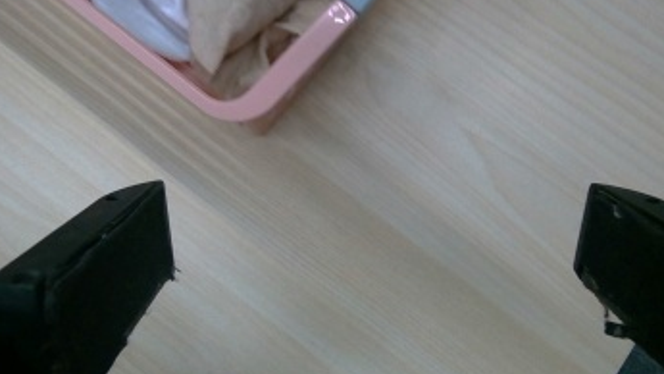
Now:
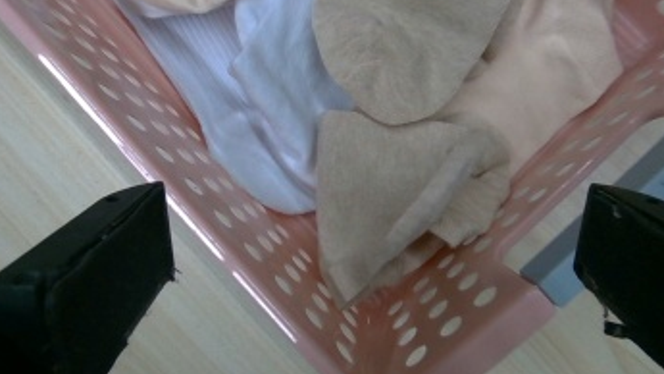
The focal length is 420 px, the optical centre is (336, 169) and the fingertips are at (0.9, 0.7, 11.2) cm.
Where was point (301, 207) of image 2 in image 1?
[185, 54]
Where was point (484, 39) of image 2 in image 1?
out of view
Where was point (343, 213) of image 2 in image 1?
[210, 25]
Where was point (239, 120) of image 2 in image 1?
out of view
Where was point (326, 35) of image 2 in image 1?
out of view
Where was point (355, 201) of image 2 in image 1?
[219, 18]
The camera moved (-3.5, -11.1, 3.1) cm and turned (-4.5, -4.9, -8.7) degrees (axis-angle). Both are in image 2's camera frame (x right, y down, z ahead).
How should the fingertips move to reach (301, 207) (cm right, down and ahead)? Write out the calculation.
Match in image 1: (185, 54)
Lens distortion: small
With the camera's turn undone = (185, 54) rotated by (4.5, 4.9, 8.7) degrees = (242, 2)
Disparity in y = 2 - 207 = -205 px
Pixels from centre = 2 - 169 = -167 px
Depth = (focal length * move down - pixels from centre * move ahead) / disparity = (420 * (-11.1) - (-167) * 3.1) / (-205) = (-4662 - (-517.7)) / (-205) = -4144.3 / (-205) = 20.2 cm
Right of the camera = (x - centre x) * depth / focal length = (301 - 336) * 20.2 / 420 = -1.7 cm
Down from the camera = (y - centre y) * depth / focal length = (207 - 169) * 20.2 / 420 = 1.8 cm
From the fingertips = (right, down, depth) - fingertips = (-1.7, 1.8, 20.2) - (0.9, 0.7, 11.2) = (-2.6, 1.1, 9.0) cm
Between the fingers? no
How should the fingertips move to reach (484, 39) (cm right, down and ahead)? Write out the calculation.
Match in image 1: out of view, so can't triangulate
Depth by eye ~ 17.7 cm
Right of the camera = (x - centre x) * depth / focal length = (484 - 336) * 17.7 / 420 = 6.2 cm
Down from the camera = (y - centre y) * depth / focal length = (39 - 169) * 17.7 / 420 = -5.5 cm
From the fingertips = (right, down, depth) - fingertips = (6.2, -5.5, 17.7) - (0.9, 0.7, 11.2) = (5.3, -6.2, 6.5) cm
Between the fingers? no
